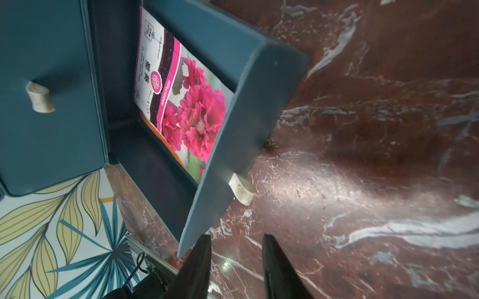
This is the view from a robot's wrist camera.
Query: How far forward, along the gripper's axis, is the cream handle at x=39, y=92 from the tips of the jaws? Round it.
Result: Around 5 cm.
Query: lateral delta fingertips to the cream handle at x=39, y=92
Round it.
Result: 13 cm to the left.
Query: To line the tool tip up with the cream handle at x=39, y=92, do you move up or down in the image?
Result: Up.
